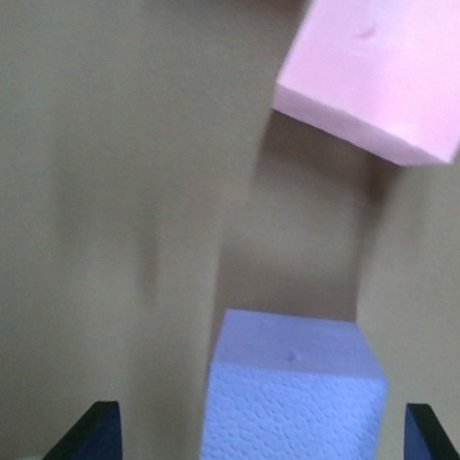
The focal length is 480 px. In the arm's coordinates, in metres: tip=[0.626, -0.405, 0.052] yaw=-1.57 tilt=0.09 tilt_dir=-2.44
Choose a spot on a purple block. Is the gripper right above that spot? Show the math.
Purple block: pixel (291, 436)
Going straight down, the gripper lands at: (262, 430)
Error right in the image ≈ 0.009 m
Error up in the image ≈ -0.003 m
Image right, in the arm's axes = (cos(yaw), sin(yaw)) = (cos(-1.57), sin(-1.57)) = (0.001, -1.000)
Image up, in the arm's axes = (-sin(yaw), cos(yaw)) = (1.000, 0.001)
Move = error right · image right + error up · image up = 0.009 · (0.001, -1.000) + (-0.003) · (1.000, 0.001) = (-0.003, -0.009) m
Target = tip + move = (0.626, -0.405) + (-0.003, -0.009) = (0.623, -0.414) m
Distance to move = √((-0.003)² + (-0.009)²) = 0.009 m
Lined up (within 0.02 m)? 0.009 < 0.02, so yes
